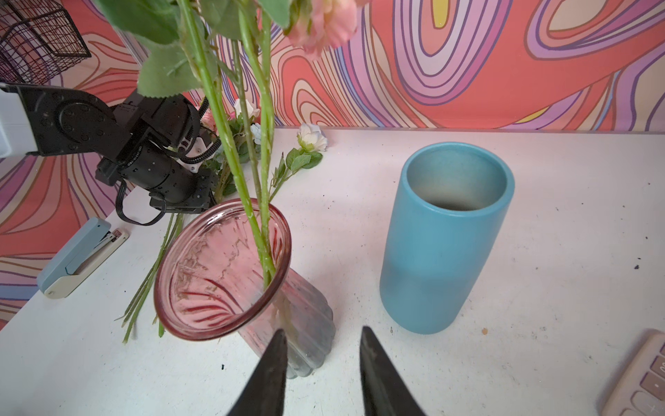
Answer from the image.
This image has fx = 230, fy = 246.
Q1. Estimate the distance that separates pixel (187,200) and pixel (113,124). Use inches. No need to be exact.
A1. about 6 inches

Q2. Let me know the depth of pixel (277,230). Use inches. No need to be exact.
A2. about 7 inches

Q3. Report the depth value at pixel (187,200). Use inches. No need to be exact.
A3. about 15 inches

Q4. From the camera, how far is pixel (184,202)? Use inches. No need to be exact.
A4. about 15 inches

